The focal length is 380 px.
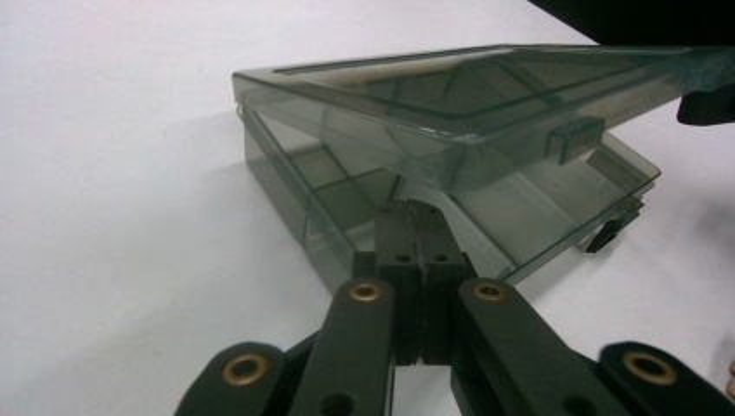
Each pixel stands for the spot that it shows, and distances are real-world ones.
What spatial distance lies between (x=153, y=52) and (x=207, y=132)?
83 mm

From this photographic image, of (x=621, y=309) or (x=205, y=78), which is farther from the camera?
(x=205, y=78)

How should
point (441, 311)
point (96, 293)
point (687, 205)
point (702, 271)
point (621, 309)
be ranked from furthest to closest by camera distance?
point (687, 205), point (702, 271), point (621, 309), point (96, 293), point (441, 311)

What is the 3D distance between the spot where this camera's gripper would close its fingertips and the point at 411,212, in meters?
0.013

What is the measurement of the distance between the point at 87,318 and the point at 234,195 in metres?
0.075

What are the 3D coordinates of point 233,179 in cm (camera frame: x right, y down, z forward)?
(-6.6, -1.4, 18.5)

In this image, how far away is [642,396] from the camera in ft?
0.164

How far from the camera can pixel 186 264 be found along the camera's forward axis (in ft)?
0.495

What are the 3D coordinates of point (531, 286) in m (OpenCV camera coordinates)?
(0.081, 0.039, 0.187)

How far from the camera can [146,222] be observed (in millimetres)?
158

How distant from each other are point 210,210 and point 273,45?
0.163 m

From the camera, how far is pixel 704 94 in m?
0.185

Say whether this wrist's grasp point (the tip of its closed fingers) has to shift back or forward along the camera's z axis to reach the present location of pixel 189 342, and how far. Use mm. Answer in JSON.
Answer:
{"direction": "forward", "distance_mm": 19}

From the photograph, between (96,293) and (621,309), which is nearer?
(96,293)

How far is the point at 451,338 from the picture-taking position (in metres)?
0.076

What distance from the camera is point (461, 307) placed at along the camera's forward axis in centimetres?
6.8

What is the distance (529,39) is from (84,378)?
488mm

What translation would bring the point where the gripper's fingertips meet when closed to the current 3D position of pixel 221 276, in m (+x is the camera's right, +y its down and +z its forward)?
(-0.069, 0.020, 0.038)

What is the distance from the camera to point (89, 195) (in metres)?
0.161

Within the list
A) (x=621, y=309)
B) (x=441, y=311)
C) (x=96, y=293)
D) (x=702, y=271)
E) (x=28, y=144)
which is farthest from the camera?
(x=702, y=271)

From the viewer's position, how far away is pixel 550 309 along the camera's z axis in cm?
18.0

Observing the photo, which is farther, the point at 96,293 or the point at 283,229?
the point at 283,229

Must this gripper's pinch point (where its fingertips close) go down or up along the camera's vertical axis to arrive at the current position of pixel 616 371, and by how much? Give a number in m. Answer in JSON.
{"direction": "down", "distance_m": 0.016}

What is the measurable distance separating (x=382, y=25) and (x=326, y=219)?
0.292 metres

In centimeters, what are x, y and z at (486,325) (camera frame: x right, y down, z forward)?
(1.9, 1.9, 6.2)

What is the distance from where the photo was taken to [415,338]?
0.076 meters

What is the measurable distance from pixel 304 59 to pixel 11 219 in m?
0.196
